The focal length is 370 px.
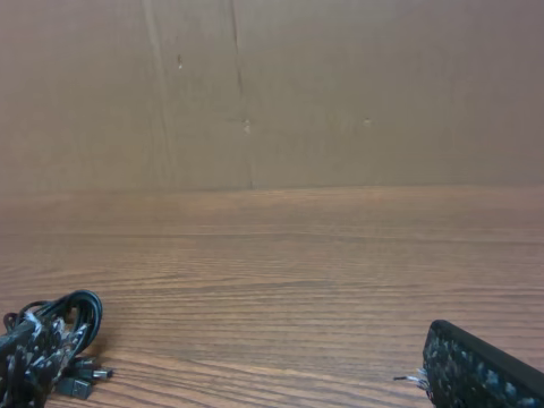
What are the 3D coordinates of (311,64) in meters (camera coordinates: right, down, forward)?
(0.058, -0.210, 0.555)

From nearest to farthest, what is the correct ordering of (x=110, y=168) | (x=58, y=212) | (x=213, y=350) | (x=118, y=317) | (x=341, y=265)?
(x=213, y=350), (x=118, y=317), (x=341, y=265), (x=58, y=212), (x=110, y=168)

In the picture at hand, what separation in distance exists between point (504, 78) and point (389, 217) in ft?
0.810

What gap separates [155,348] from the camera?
0.337 metres

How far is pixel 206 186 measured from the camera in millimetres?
670

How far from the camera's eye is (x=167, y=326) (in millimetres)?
360

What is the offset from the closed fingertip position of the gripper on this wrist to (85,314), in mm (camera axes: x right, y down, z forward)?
(-167, 68, 235)

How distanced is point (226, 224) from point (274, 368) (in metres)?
0.266

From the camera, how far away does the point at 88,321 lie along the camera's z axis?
12.69 inches

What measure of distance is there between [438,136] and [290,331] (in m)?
0.389

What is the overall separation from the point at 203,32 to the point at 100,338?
45.6cm

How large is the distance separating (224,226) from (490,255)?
0.332m

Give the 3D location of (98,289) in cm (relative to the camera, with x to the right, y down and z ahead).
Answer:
(-20.8, 10.2, 42.6)

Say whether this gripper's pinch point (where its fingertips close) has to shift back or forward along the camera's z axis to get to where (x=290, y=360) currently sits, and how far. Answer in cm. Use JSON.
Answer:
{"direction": "forward", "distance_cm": 21.8}

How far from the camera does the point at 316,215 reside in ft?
1.772

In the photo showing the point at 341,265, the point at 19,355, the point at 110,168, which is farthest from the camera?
the point at 110,168

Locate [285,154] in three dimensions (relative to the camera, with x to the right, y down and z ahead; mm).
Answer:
(21, -83, 619)

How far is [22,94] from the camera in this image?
0.659 m

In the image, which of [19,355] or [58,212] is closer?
[19,355]

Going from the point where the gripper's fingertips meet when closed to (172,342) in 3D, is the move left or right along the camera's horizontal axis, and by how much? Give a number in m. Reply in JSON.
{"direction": "left", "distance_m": 0.087}

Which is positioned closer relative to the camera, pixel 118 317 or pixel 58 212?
pixel 118 317

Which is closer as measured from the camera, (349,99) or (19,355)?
(19,355)

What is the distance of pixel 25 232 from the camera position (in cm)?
58.2

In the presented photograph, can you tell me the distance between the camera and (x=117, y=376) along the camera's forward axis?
1.021 feet

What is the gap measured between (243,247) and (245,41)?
31.4 centimetres

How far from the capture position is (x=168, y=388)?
297mm

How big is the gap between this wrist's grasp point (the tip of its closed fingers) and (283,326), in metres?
0.269
